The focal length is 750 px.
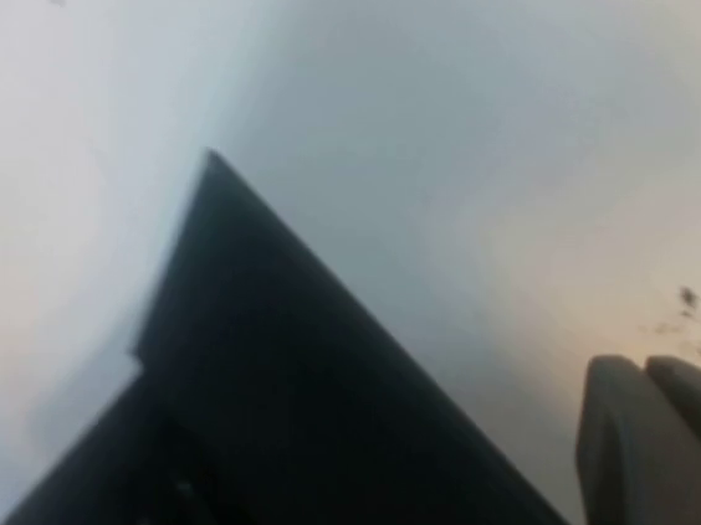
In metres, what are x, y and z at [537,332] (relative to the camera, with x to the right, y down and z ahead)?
(0.045, 0.017, 0.179)

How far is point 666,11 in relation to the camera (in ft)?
0.57

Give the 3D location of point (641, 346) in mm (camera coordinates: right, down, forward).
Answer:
(66, 19, 171)

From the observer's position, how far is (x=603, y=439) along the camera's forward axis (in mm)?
106

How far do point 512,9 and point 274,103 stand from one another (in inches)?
2.63

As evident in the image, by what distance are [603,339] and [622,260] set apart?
0.02 m

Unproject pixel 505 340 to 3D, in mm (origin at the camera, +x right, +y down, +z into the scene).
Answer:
(37, 19, 182)

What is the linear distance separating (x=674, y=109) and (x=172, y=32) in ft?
0.45

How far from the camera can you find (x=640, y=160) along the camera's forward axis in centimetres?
17.2

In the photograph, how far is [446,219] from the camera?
0.19m

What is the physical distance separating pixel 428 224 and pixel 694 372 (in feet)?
0.29

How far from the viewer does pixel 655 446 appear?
0.09 m

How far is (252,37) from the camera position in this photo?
0.691 feet

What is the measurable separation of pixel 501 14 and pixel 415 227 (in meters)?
0.06

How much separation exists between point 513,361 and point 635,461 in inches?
3.71

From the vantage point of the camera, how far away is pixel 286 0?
20.7cm

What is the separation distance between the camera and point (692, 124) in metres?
0.17

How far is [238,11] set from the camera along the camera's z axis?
8.35 inches
